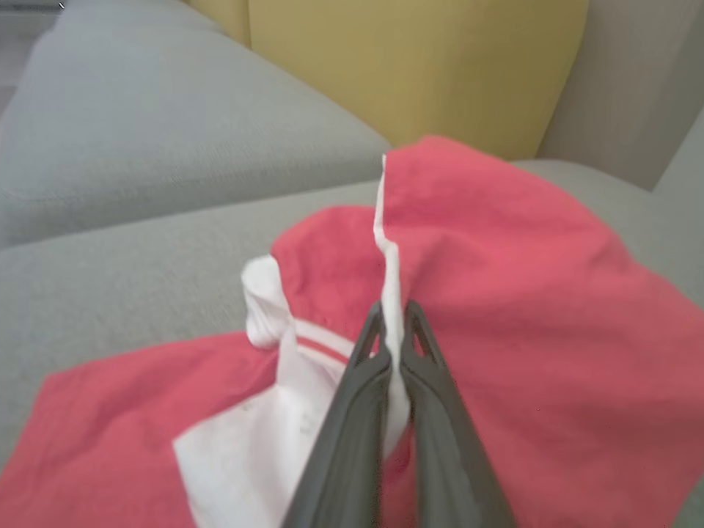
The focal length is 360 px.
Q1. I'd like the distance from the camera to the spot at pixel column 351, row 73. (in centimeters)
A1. 77.6 centimeters

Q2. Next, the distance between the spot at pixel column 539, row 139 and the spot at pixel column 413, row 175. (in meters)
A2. 0.720 meters

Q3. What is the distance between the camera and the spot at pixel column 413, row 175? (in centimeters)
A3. 14.2 centimeters

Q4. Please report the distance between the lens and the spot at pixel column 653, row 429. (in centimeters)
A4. 10.3 centimeters

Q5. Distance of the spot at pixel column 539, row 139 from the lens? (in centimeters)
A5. 71.8 centimeters

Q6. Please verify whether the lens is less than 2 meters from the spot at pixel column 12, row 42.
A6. no

